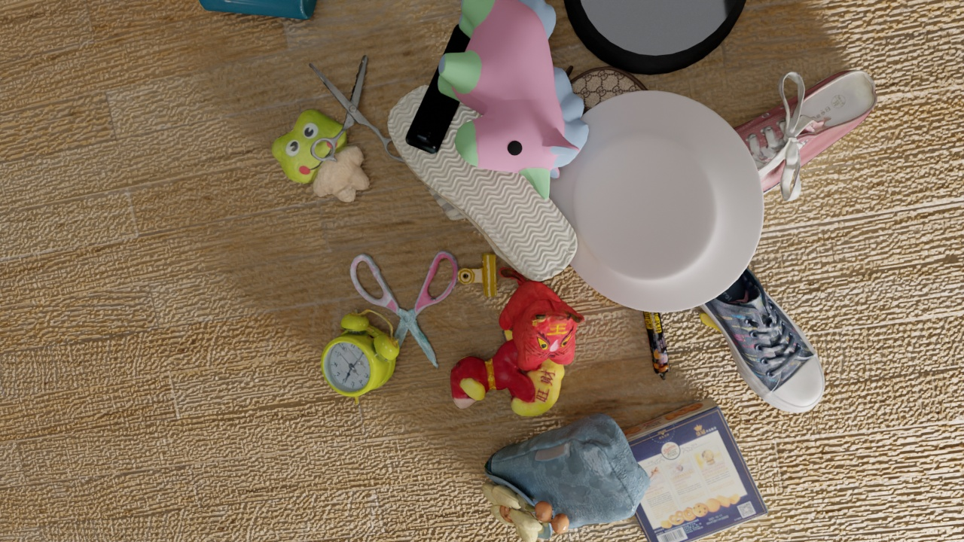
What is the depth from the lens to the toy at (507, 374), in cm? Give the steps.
Edge pixels: (450, 373), (564, 373)
Actual size across the view ≈ 13.7 cm
Apparent size = 564 - 450 = 114 px
Focal length ≈ 690 px
Depth = focal length * actual size / apparent size = 690 * 13.7 / 114 = 82.9 cm
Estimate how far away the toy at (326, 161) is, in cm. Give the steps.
Edge pixels: (296, 119), (368, 188)
Actual size across the view ≈ 12.0 cm
Apparent size = sqrt((368 - 296)^2 + (188 - 119)^2) = 100 px
Depth = focal length * actual size / apparent size = 690 * 12.0 / 100 = 82.8 cm
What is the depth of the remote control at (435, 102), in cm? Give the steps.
Edge pixels: (468, 37), (418, 149)
Actual size across the view ≈ 13.8 cm
Apparent size = sqrt((468 - 418)^2 + (149 - 37)^2) = 123 px
Depth = focal length * actual size / apparent size = 690 * 13.8 / 123 = 77.4 cm
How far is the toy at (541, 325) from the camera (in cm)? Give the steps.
Edge pixels: (521, 274), (521, 370)
Actual size across the view ≈ 10.9 cm
Apparent size = 370 - 274 = 96 px
Depth = focal length * actual size / apparent size = 690 * 10.9 / 96 = 78.3 cm
